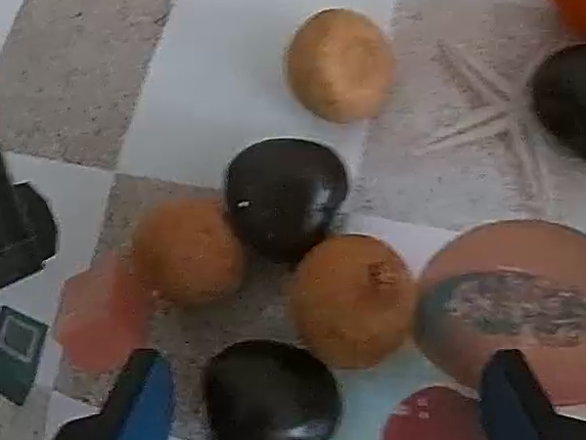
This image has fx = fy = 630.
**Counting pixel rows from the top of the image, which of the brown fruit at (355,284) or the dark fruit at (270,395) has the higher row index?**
The dark fruit

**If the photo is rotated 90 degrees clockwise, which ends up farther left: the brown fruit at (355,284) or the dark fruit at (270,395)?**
The dark fruit

